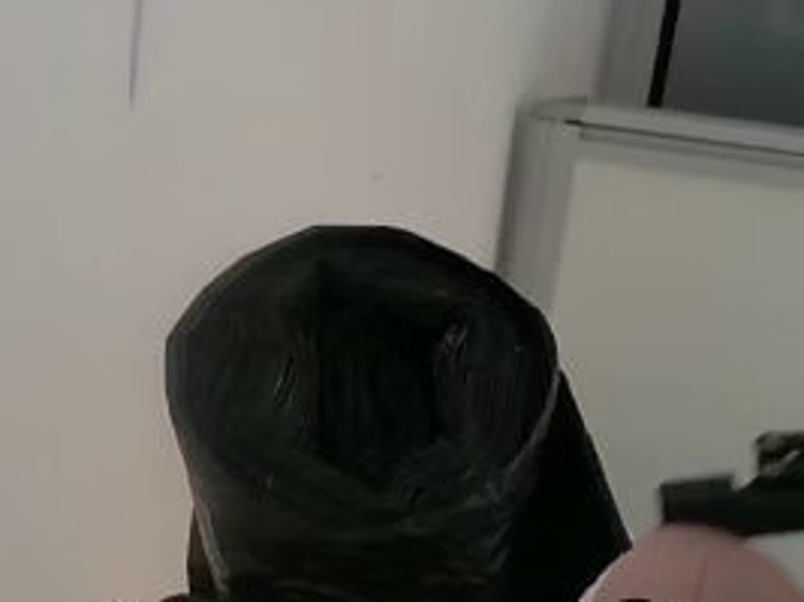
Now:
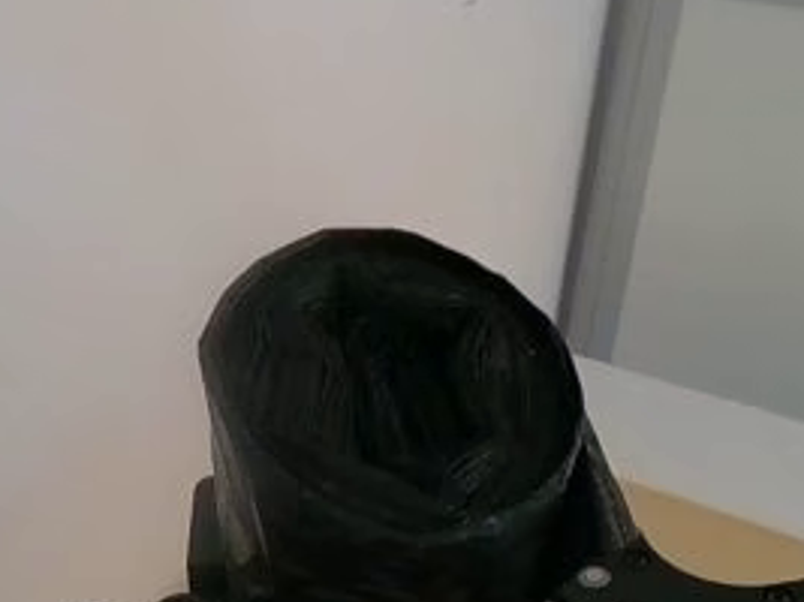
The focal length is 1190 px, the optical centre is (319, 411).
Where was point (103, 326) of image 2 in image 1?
[43, 492]
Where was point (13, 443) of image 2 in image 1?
out of view
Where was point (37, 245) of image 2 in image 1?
out of view
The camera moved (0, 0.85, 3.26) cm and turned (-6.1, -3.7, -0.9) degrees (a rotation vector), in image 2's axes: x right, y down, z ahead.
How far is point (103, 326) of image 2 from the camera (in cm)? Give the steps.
Same point in image 1: (43, 492)
Lens distortion: small
Corrected for the turn = (43, 492) rotated by (6.1, 3.7, 0.9) degrees = (123, 361)
Parallax in y = 361 - 326 = 35 px
Pixels from centre = 361 - 411 = -50 px
Depth = (focal length * move down - pixels from centre * move ahead) / parallax = (1190 * 0.85 - (-50) * 3.26) / 35 = (1011.5 - (-163)) / 35 = 1174.5 / 35 = 33.6 cm
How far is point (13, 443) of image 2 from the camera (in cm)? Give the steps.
Same point in image 1: out of view, so can't triangulate
Depth: about 31.7 cm
